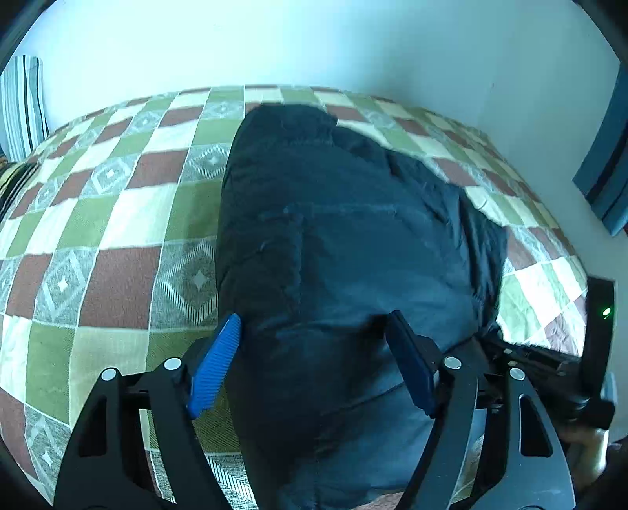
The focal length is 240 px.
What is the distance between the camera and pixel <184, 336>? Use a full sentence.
The camera sees pixel <184, 336> at a depth of 18 centimeters.
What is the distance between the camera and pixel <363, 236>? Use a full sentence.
The camera sees pixel <363, 236> at a depth of 15 centimeters.
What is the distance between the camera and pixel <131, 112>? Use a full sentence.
The camera sees pixel <131, 112> at a depth of 43 centimeters.
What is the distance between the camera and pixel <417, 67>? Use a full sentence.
The camera sees pixel <417, 67> at a depth of 62 centimeters.
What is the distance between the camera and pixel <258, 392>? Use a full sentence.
The camera sees pixel <258, 392> at a depth of 10 centimeters.
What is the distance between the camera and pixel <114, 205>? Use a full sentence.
The camera sees pixel <114, 205> at a depth of 25 centimeters.
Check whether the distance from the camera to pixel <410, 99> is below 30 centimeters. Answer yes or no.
no
